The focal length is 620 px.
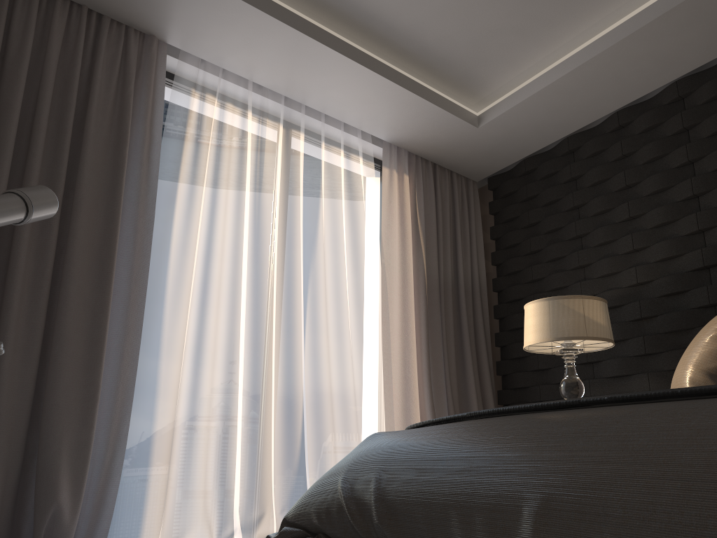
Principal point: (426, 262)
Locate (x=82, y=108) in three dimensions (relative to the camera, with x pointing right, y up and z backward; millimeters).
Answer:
(-1553, 698, -2782)

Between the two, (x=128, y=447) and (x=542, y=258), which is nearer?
(x=128, y=447)

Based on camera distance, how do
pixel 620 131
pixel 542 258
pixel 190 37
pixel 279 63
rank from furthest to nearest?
pixel 542 258 → pixel 620 131 → pixel 279 63 → pixel 190 37

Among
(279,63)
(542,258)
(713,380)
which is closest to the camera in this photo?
(713,380)

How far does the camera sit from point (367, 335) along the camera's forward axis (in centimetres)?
371

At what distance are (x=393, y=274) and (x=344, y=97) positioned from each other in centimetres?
112

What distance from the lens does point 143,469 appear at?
2.64 metres

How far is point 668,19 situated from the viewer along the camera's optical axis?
9.84ft

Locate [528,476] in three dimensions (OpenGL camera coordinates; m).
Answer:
(0.17, -0.36, -1.05)

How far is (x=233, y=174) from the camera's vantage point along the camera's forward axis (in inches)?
129

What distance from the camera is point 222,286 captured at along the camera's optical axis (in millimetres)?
3097

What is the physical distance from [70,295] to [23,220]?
1.73 ft

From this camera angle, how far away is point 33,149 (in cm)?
251

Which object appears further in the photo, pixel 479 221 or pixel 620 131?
pixel 479 221

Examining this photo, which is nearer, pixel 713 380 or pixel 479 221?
pixel 713 380

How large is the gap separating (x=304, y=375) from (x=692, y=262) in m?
2.14

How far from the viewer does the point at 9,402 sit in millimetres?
2225

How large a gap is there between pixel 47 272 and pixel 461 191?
2.88 metres

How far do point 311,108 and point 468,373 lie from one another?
197 centimetres

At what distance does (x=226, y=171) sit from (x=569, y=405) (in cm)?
244

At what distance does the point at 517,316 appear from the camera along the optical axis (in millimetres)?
4204

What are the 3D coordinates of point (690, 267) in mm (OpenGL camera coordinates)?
(1389, -27, -3244)

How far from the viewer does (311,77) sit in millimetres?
3425
